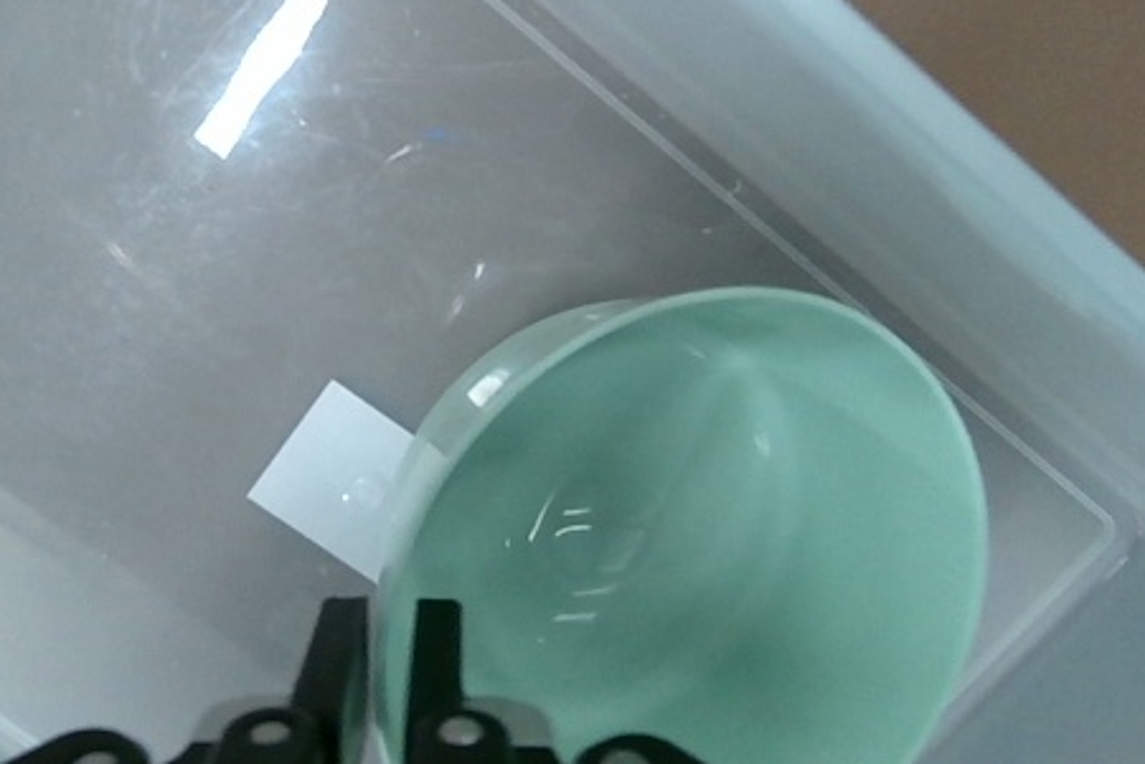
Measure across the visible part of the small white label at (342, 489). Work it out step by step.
Physical size ≈ 3.4 cm
Endpoints: (311, 537), (390, 420)
Size in pixels = √((390 − 311)² + (537 − 420)²) = 141 px
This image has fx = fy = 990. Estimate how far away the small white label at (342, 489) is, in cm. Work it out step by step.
Distance = focal length × physical size ÷ size in pixels = 990 × 3.4 ÷ 141 = 23.9 cm
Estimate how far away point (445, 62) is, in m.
0.204
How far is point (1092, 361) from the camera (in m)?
0.151
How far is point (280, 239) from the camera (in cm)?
21.2
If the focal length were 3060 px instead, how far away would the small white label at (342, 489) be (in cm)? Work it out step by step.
Distance = focal length × physical size ÷ size in pixels = 3060 × 3.4 ÷ 141 = 73.8 cm
